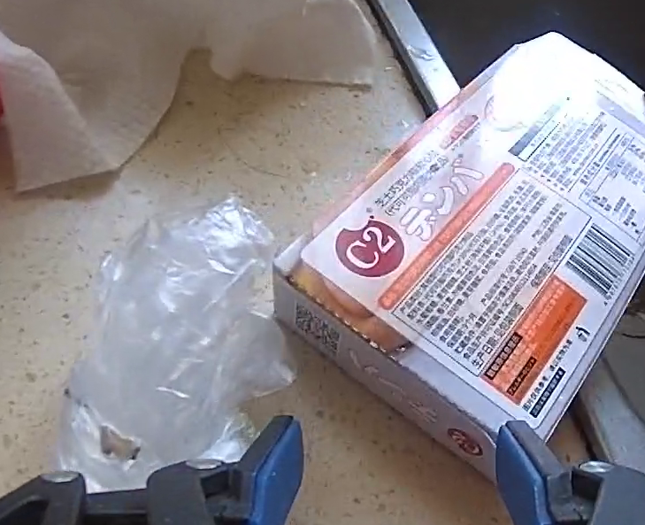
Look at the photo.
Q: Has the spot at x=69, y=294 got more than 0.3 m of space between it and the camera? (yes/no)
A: No
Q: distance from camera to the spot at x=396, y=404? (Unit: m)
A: 0.190 m
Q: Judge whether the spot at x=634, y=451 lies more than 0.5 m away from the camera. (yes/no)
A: No
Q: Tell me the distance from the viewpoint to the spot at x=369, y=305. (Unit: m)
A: 0.177 m
